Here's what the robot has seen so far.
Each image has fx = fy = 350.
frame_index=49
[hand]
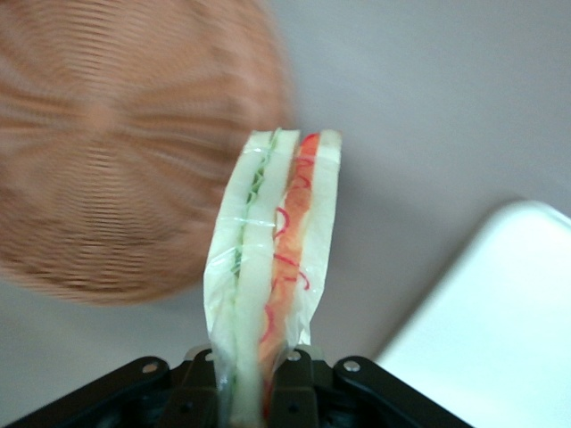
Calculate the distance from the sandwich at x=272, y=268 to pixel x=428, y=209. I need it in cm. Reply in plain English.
Pixel x=428, y=209 lies at a distance from the sandwich at x=272, y=268 of about 20.7 centimetres.
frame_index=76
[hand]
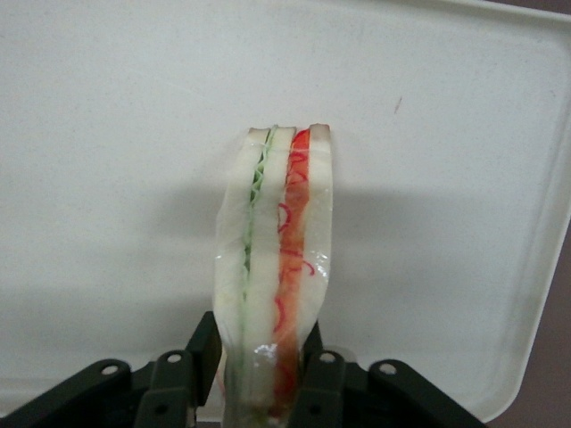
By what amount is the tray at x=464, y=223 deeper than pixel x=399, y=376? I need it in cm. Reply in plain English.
The tray at x=464, y=223 is farther from the camera than pixel x=399, y=376 by 11.5 centimetres.
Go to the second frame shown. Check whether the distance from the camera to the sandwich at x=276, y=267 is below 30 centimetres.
yes
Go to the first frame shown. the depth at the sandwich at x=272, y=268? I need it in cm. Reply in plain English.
The image puts the sandwich at x=272, y=268 at a depth of 12.6 centimetres.
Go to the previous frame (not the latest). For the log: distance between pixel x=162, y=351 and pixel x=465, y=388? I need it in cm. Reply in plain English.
The distance from pixel x=162, y=351 to pixel x=465, y=388 is 30.8 centimetres.
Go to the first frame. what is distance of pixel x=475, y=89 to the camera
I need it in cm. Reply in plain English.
The camera is separated from pixel x=475, y=89 by 25.8 centimetres.
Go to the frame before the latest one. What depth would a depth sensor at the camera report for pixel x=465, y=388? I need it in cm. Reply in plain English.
Pixel x=465, y=388 sits 34.1 centimetres from the camera.
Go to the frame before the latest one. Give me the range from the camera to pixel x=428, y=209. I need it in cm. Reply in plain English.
Measured from the camera, pixel x=428, y=209 is 29.0 centimetres away.
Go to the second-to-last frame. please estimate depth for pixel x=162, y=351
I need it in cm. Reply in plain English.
Measured from the camera, pixel x=162, y=351 is 35.9 centimetres away.
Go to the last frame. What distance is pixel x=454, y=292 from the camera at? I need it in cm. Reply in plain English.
Measured from the camera, pixel x=454, y=292 is 22.9 centimetres away.
